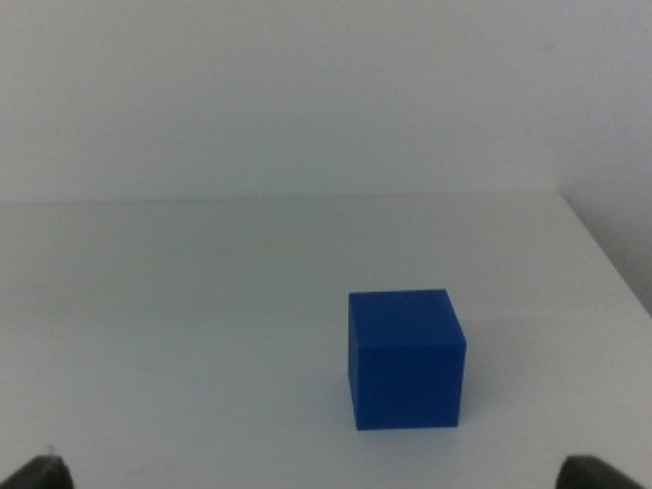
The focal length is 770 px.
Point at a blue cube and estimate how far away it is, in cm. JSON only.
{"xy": [405, 357], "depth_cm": 35.9}
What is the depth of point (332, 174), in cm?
62.3
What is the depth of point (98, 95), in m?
0.595
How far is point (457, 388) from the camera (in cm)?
36.9
